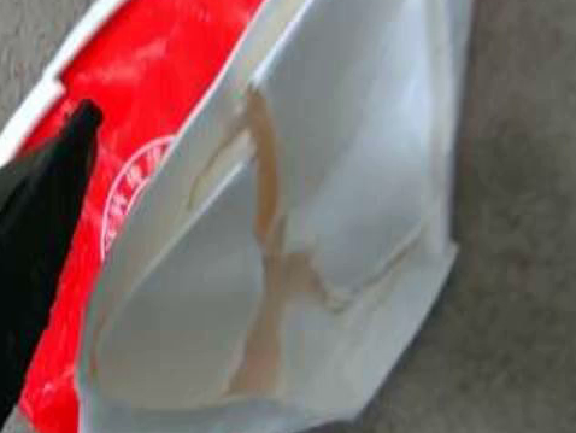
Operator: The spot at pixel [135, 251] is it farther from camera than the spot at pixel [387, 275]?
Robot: No
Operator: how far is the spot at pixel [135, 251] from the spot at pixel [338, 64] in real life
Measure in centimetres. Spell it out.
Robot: Four centimetres
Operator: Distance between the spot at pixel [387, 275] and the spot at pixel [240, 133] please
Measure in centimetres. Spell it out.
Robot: Four centimetres
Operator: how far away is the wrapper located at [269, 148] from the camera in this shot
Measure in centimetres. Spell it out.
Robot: Ten centimetres
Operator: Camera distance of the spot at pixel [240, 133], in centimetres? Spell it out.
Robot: Ten centimetres
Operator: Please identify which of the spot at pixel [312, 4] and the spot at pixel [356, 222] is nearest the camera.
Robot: The spot at pixel [312, 4]
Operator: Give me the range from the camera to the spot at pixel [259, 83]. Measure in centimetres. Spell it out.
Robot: Nine centimetres
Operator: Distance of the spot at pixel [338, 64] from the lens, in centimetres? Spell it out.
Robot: Ten centimetres
